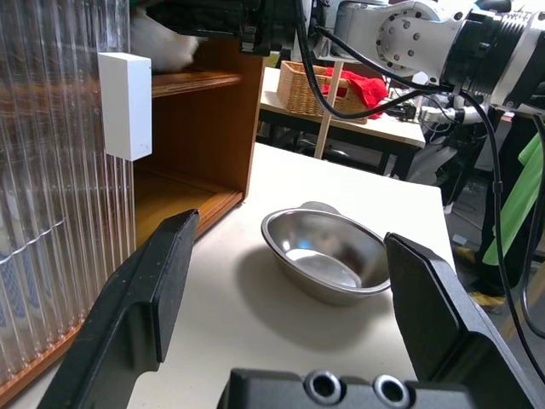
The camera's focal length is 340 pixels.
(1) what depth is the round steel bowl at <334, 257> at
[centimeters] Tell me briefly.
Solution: The depth of the round steel bowl at <334, 257> is 40.5 cm.
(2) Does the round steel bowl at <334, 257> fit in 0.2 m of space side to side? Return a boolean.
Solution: true
